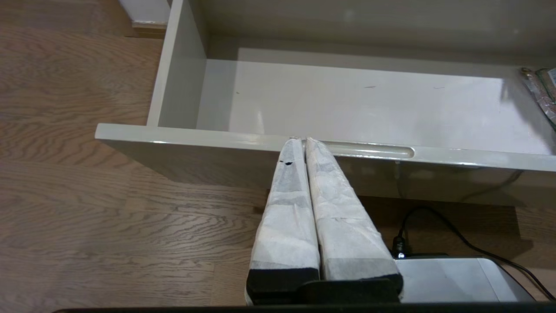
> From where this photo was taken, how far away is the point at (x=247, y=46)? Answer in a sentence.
The point at (x=247, y=46) appears at a camera distance of 58.9 cm.
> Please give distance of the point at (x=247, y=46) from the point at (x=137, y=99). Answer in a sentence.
The estimated distance from the point at (x=137, y=99) to the point at (x=247, y=46) is 60.4 cm.
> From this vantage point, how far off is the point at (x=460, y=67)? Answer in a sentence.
Looking through the camera, the point at (x=460, y=67) is about 58.3 cm away.
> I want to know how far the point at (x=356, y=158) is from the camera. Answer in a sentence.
The point at (x=356, y=158) lies at roughly 31.1 cm from the camera.
